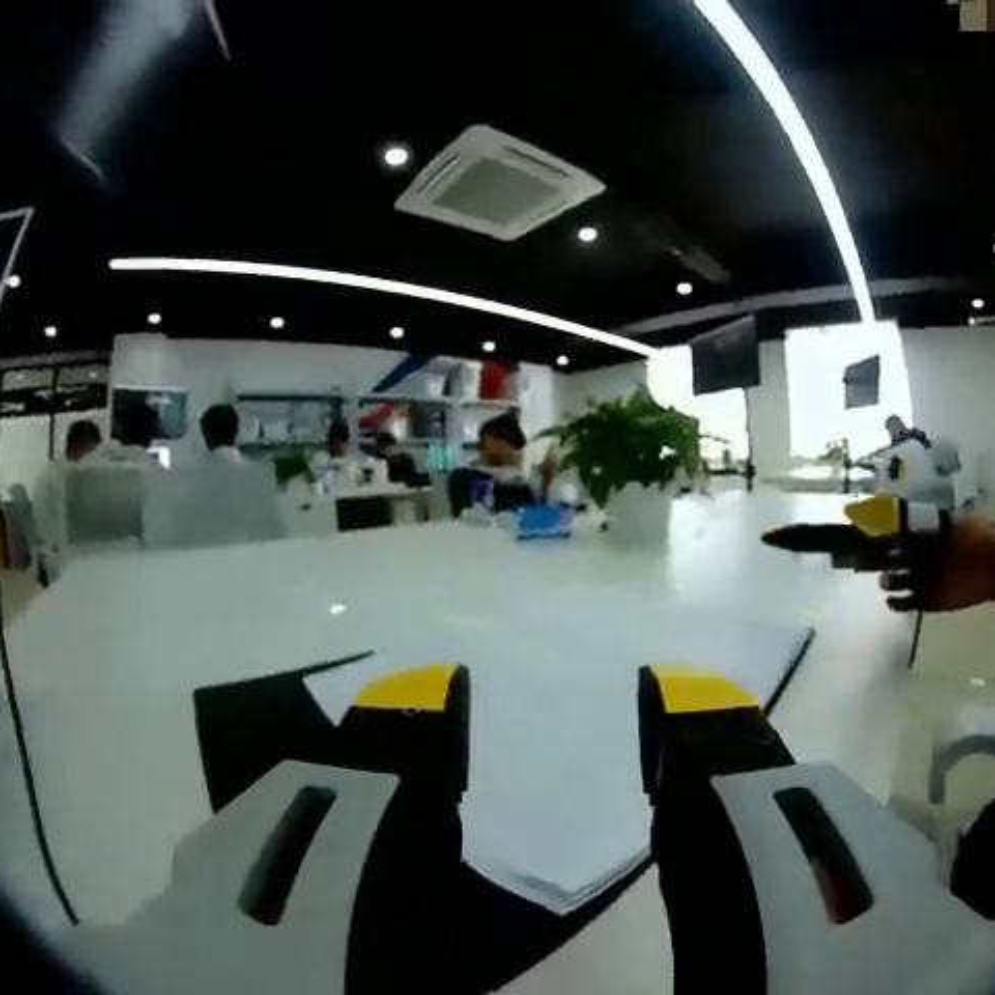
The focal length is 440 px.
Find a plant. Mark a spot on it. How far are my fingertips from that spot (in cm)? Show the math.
Where the fingertips would meet: pixel (538, 655), depth ≈ 12.4 cm
Plant: pixel (635, 440), depth ≈ 84.4 cm
Forward = object depth − fingertip depth = 84.4 − 12.4 = 72.0 cm
Right of the fingertips ≈ 17.6 cm
Down from the fingertips ≈ -14.0 cm
Distance = √(forward² + right² + down²) = √(72.0² + 17.6² + (-14.0)²) = 75.4 cm
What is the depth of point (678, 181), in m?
2.526
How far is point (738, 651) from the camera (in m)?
0.346
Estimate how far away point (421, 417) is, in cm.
512.4
